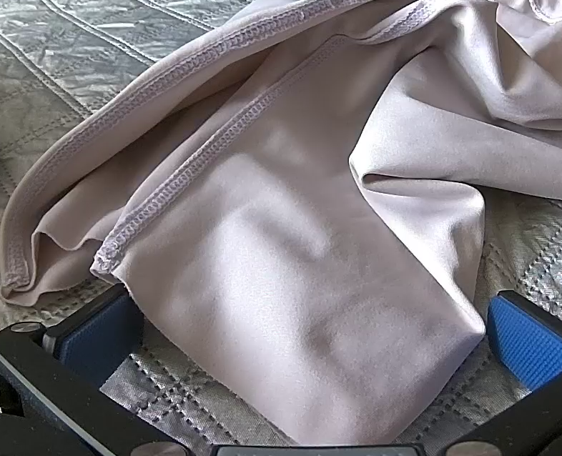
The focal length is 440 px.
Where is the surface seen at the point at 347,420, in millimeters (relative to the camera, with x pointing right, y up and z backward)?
(16, -51, -109)

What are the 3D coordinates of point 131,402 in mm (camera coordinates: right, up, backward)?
(-45, -54, -124)

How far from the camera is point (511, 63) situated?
0.21 meters

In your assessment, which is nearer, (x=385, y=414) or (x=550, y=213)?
(x=385, y=414)

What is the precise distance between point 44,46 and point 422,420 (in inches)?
12.53

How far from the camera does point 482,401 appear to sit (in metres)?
0.12

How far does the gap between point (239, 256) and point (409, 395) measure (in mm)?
61

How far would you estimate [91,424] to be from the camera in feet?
0.23

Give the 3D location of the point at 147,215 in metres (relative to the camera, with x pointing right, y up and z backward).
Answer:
(-0.039, 0.003, -0.127)

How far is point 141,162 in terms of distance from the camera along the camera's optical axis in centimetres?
15.1

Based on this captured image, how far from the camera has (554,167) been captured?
0.15m

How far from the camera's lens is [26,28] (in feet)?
0.96

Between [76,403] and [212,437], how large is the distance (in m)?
0.05

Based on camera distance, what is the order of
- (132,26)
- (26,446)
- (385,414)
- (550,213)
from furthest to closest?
1. (132,26)
2. (550,213)
3. (385,414)
4. (26,446)

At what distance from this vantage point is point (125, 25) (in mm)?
284

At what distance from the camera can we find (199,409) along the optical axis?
12.3 cm

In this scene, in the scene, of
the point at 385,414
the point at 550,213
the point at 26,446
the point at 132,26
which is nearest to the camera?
the point at 26,446

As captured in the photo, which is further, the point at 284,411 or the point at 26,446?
the point at 284,411

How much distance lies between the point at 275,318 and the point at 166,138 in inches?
2.94

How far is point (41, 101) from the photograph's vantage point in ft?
0.75

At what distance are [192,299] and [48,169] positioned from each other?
2.59 inches

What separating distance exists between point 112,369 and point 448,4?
0.714ft

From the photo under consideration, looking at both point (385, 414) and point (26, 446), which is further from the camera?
point (385, 414)
